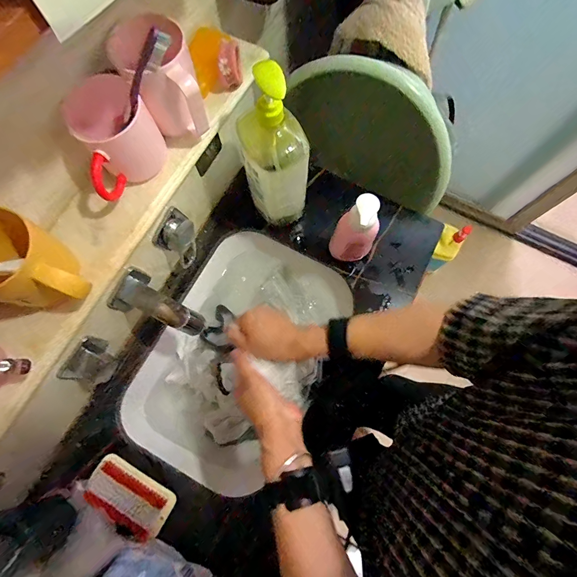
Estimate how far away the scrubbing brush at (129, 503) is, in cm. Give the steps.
Edges: (90, 474), (164, 524)
True size parallel to the image plane ≈ 13.4 cm
Size in the image = sqrt((164 - 90)^2 + (524 - 474)^2) = 89 px
Focal length ≈ 320 px
Distance = focal length * true size / size in the image = 320 * 13.4 / 89 = 48.2 cm
